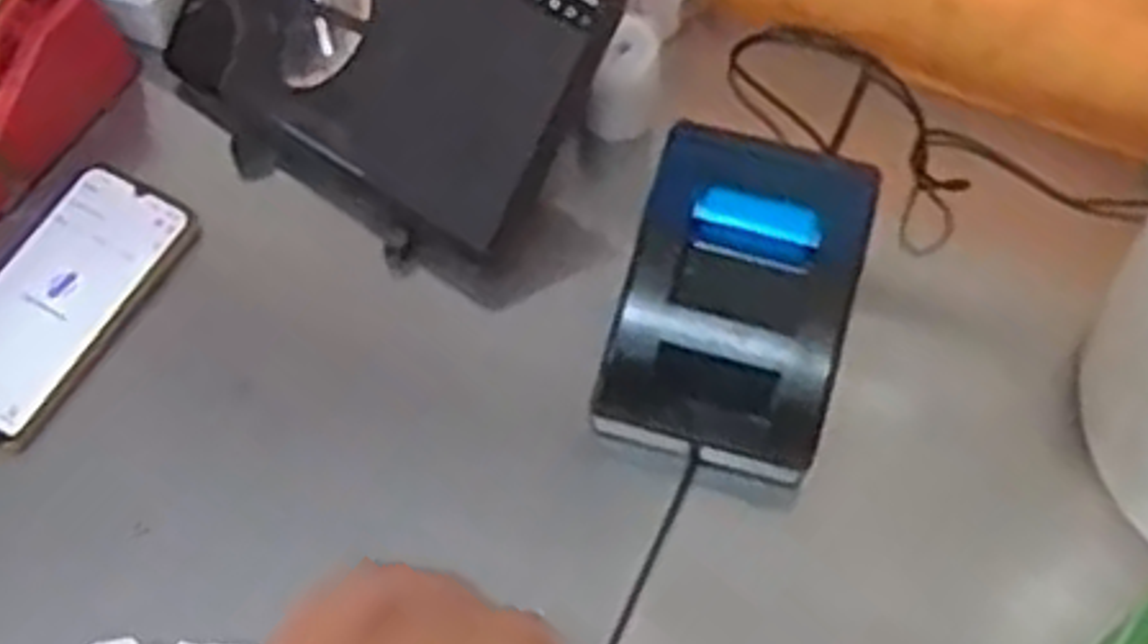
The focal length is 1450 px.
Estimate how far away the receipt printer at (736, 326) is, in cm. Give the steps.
Edge pixels: (783, 144), (704, 463)
Physical size ~ 16.7 cm
Size in pixels = sqrt((783 - 704)**2 + (463 - 144)**2) = 329 px
Distance = focal length * physical size / size in pixels = 1450 * 16.7 / 329 = 73.6 cm
